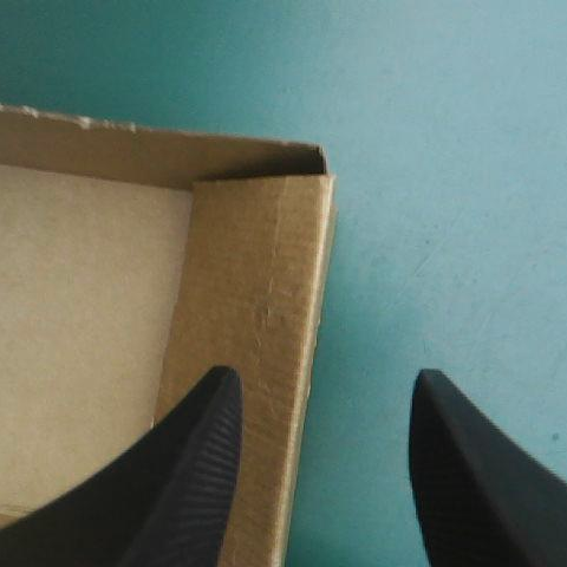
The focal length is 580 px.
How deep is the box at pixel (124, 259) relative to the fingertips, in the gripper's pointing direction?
I'd say 17.7 centimeters.
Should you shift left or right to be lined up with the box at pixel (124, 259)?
The box at pixel (124, 259)? left.
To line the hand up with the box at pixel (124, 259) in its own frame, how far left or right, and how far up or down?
You'd move 10.2 centimeters to the left and 3.4 centimeters down.
